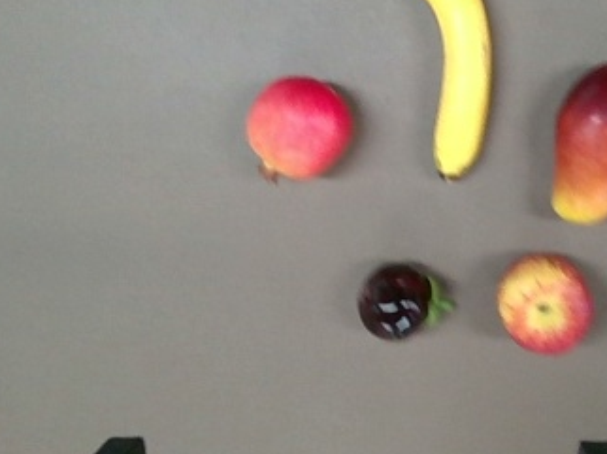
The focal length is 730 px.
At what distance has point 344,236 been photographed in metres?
0.618

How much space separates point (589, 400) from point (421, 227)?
20.0cm

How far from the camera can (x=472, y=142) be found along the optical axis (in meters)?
0.547

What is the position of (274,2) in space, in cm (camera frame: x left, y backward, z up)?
(2.3, -60.2, 18.4)

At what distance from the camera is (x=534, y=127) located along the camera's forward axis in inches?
22.00

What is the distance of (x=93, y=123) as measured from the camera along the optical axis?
2.186ft

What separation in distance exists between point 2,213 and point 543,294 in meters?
0.488

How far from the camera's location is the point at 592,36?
0.534 metres

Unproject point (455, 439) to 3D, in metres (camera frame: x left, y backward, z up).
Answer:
(-0.131, -0.620, -0.183)

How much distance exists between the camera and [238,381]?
0.668 meters

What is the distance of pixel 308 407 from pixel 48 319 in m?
0.255

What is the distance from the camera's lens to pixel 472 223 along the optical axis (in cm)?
58.6

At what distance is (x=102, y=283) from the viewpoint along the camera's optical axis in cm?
69.0

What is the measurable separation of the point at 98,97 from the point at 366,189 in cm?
24.9

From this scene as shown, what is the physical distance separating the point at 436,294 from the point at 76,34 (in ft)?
1.249

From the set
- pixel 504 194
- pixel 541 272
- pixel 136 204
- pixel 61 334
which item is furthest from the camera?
pixel 61 334

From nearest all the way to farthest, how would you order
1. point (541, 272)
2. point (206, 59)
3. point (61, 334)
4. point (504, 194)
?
point (541, 272) → point (504, 194) → point (206, 59) → point (61, 334)

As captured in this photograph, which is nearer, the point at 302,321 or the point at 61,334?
the point at 302,321

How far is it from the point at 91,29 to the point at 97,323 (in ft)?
0.858

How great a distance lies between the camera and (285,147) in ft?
1.818

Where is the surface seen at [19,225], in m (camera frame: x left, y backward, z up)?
(0.254, -0.704, 0.002)

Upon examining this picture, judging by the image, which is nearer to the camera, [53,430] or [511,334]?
[511,334]
